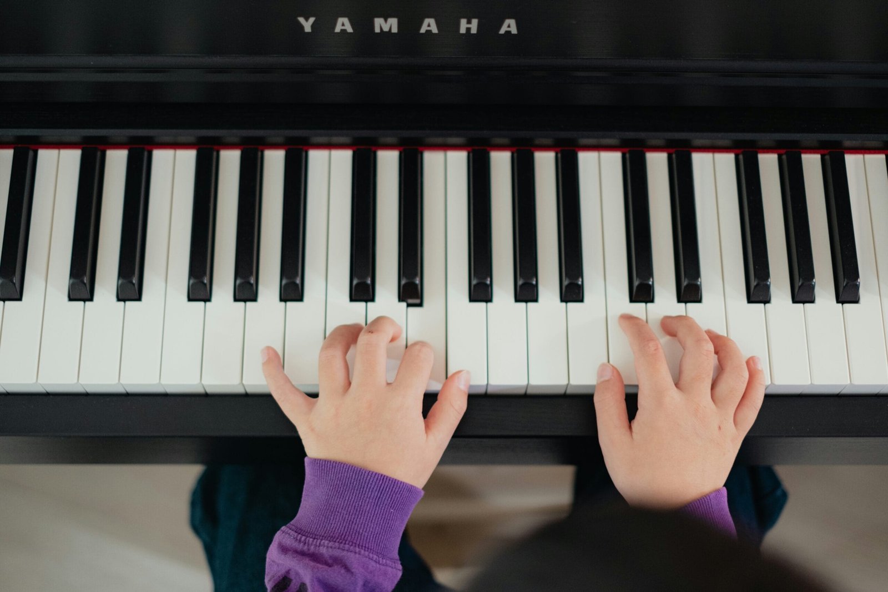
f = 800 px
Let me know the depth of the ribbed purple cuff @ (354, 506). 44.8 cm
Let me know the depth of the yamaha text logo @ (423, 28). 43.0 cm
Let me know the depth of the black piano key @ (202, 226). 47.7 cm
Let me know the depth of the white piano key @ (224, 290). 47.5 cm
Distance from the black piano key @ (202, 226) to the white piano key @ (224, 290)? 4.0 cm
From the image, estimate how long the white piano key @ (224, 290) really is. 14.4 cm
